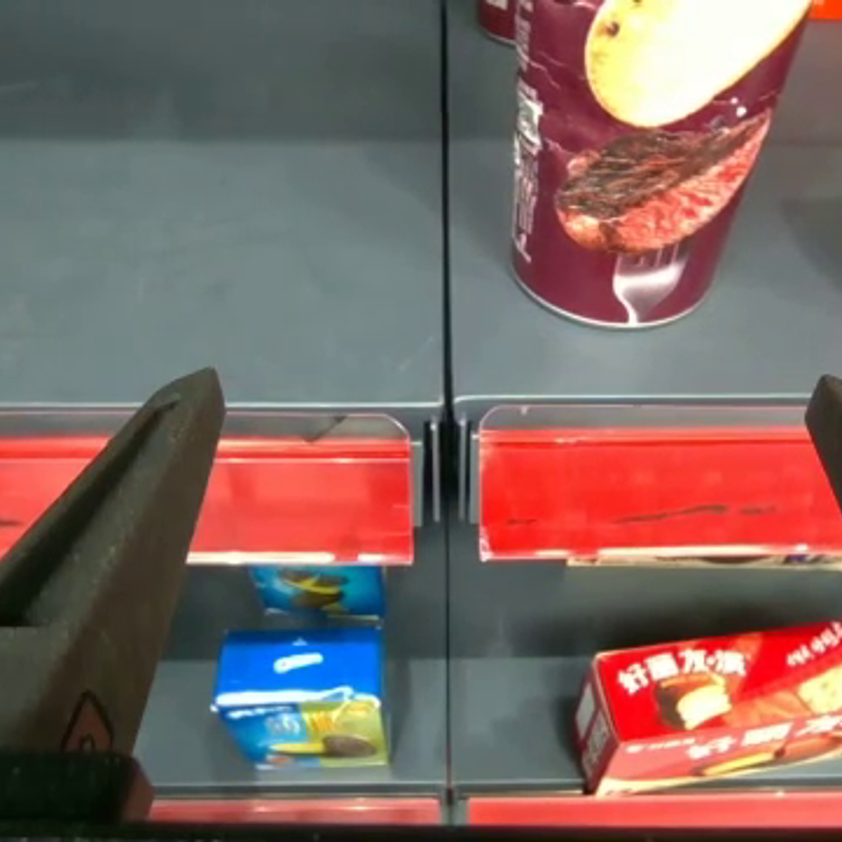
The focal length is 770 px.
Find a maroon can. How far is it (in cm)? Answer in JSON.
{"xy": [649, 78], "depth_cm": 17.7}
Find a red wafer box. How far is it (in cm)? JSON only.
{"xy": [712, 709], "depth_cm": 45.9}
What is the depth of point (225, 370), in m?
0.226
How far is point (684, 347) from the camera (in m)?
0.231
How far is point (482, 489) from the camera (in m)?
0.219
